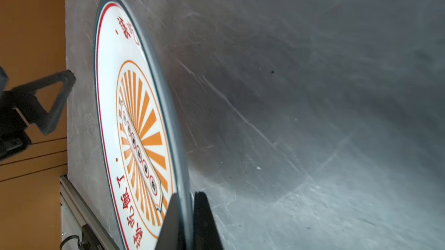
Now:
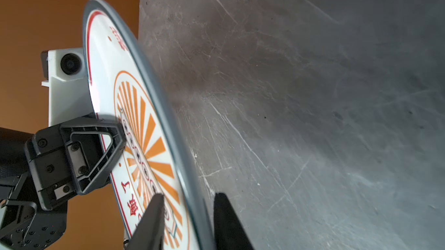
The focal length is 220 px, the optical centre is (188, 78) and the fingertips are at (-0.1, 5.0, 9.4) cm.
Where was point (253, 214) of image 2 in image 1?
[248, 208]
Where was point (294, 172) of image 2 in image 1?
[325, 150]
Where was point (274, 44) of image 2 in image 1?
out of view
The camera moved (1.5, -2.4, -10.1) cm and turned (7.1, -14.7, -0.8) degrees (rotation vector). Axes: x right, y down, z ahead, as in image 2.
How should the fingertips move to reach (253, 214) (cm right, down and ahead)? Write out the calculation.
Same point in image 1: (248, 208)
Lens distortion: small
With the camera's turn undone = (248, 208) rotated by (-7.1, 14.7, 0.8) degrees = (322, 269)
Disparity in x = 322 - 253 = 69 px
Pixels from centre = 322 - 188 = 134 px
Depth = (focal length * move right - pixels from centre * move ahead) / disparity = (220 * 1.5 - 134 * (-10.1)) / 69 = (330 - (-1353.4)) / 69 = 1683.4 / 69 = 24.4 cm
Right of the camera ~ 7.3 cm
Down from the camera ~ 14.2 cm
From the fingertips = (right, down, depth) - fingertips = (7.3, 14.2, 24.4) - (-0.1, 5.0, 9.4) = (7.4, 9.2, 15.0) cm
Between the fingers? no
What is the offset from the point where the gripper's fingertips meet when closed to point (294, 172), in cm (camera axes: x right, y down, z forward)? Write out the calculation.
Same point in image 1: (325, 150)
Lens distortion: small
With the camera's turn undone = (325, 150) rotated by (-7.1, 14.7, 0.8) degrees = (432, 207)
Disparity in x = 432 - 294 = 138 px
Pixels from centre = 432 - 188 = 244 px
Depth = (focal length * move right - pixels from centre * move ahead) / disparity = (220 * 1.5 - 244 * (-10.1)) / 138 = (330 - (-2464.4)) / 138 = 2794.4 / 138 = 20.2 cm
Right of the camera ~ 9.8 cm
Down from the camera ~ 8.1 cm
From the fingertips = (right, down, depth) - fingertips = (9.8, 8.1, 20.2) - (-0.1, 5.0, 9.4) = (9.9, 3.1, 10.8) cm
Between the fingers? no
